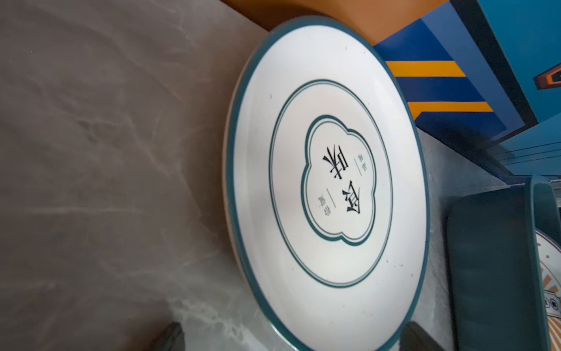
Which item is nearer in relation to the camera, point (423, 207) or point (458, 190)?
point (423, 207)

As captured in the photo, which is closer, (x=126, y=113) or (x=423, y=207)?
(x=126, y=113)

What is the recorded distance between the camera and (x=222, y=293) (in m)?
0.111

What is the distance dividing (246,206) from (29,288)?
0.219 ft

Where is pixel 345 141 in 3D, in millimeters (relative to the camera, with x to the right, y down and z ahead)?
(42, -20, 170)

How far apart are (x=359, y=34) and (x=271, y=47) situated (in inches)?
3.11

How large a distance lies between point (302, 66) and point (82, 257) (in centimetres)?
12.4

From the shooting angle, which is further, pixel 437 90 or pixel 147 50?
pixel 437 90

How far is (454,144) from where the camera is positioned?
33.0 cm

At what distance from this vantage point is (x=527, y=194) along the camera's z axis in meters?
0.207

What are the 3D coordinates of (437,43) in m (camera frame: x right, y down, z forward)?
(0.104, -0.082, 0.174)

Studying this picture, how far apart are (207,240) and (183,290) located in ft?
0.064

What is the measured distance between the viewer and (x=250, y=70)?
11.2 centimetres

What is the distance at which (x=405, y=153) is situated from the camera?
0.677ft

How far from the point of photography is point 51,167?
8.4 centimetres

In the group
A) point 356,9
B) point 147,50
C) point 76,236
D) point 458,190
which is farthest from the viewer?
point 458,190

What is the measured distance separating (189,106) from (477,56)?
19.7 cm

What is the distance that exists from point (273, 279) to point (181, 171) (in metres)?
0.057

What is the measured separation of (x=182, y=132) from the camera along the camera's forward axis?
0.111 meters

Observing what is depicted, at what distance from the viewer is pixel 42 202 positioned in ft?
0.269

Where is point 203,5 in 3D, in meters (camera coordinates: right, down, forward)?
(-0.035, -0.072, 0.126)

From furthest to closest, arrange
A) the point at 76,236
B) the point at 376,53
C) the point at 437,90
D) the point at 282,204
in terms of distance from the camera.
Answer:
the point at 437,90 > the point at 376,53 > the point at 282,204 > the point at 76,236

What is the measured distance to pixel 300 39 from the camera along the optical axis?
0.456 ft
